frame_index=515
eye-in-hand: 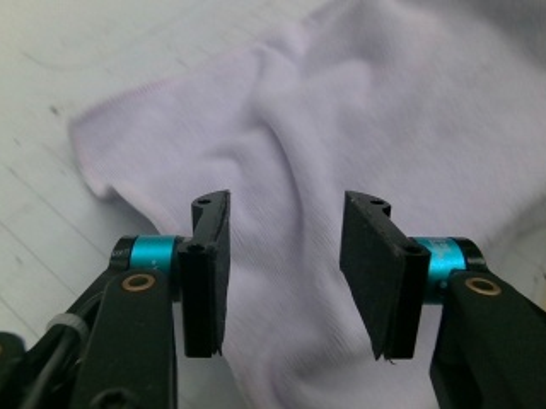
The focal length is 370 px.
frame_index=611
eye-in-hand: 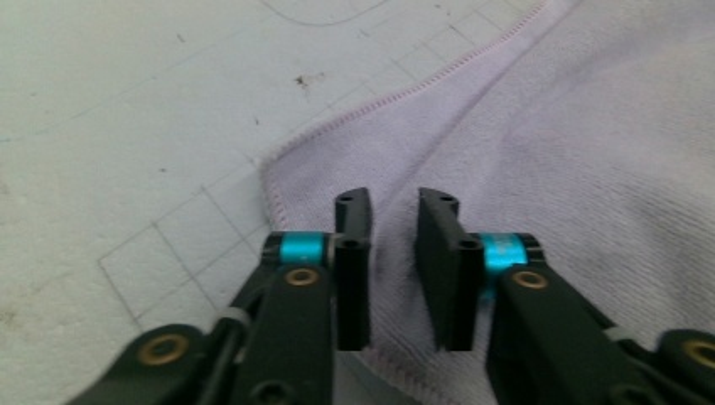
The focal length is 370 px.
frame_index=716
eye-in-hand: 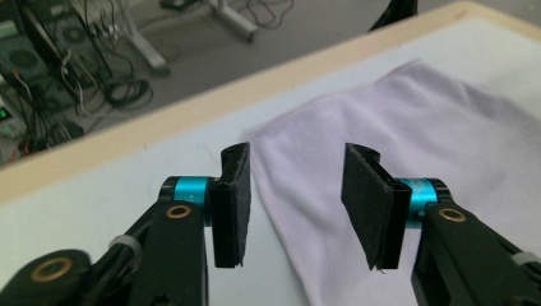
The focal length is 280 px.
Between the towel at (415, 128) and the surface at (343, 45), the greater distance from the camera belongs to the surface at (343, 45).
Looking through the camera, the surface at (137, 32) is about 160.4 centimetres away.
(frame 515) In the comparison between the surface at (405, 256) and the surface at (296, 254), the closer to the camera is the surface at (405, 256).
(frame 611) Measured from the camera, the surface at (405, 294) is 9.5 centimetres away.
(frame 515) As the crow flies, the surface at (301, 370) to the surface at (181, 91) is 16.2 centimetres.
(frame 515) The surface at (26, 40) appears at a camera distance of 21.8 centimetres.
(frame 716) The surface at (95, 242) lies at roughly 23.3 centimetres from the camera.
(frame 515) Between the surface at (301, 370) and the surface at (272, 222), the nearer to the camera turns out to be the surface at (301, 370).
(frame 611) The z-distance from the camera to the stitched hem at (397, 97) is 14.8 centimetres.
